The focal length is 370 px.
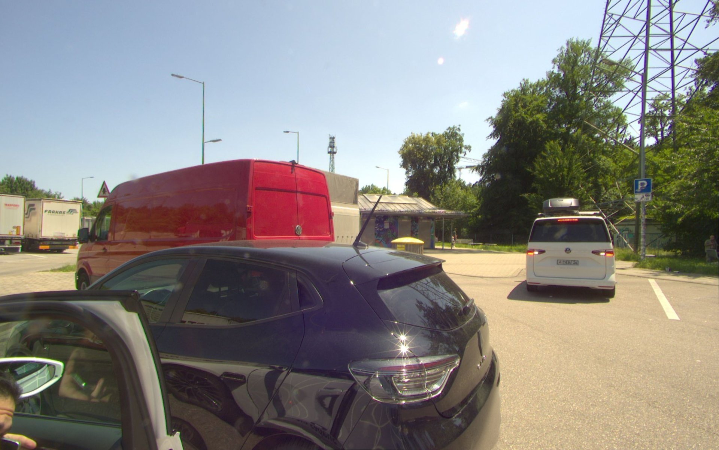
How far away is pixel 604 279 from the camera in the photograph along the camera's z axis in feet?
26.5

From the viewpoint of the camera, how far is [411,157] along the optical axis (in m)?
62.4

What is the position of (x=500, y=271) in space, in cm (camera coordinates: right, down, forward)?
(571, 154, 1498)

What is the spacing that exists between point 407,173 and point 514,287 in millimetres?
59146

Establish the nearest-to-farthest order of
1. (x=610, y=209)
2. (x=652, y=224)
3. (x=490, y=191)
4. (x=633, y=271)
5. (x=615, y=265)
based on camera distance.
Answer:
1. (x=615, y=265)
2. (x=633, y=271)
3. (x=652, y=224)
4. (x=610, y=209)
5. (x=490, y=191)

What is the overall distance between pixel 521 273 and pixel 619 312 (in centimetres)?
731

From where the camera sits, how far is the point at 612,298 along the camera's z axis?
844 cm

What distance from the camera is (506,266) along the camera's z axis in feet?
54.2

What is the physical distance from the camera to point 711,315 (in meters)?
6.78

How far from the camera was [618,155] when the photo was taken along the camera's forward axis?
53088 mm

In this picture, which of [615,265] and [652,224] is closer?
[615,265]

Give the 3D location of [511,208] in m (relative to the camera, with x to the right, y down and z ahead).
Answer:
(21.51, -3.17, 52.24)

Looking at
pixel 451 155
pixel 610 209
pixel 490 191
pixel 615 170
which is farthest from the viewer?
pixel 451 155

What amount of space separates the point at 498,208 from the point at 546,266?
45.0 metres

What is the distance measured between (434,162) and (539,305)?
198 ft

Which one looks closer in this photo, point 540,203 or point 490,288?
point 490,288

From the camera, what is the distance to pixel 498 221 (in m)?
53.2

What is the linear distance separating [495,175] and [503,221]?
761 cm

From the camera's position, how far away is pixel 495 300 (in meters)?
8.39

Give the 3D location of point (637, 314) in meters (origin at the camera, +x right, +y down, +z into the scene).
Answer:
(5.17, 1.47, 6.84)

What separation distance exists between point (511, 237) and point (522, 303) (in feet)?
156

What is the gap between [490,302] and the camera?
8.21 metres

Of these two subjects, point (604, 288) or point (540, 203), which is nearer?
point (604, 288)
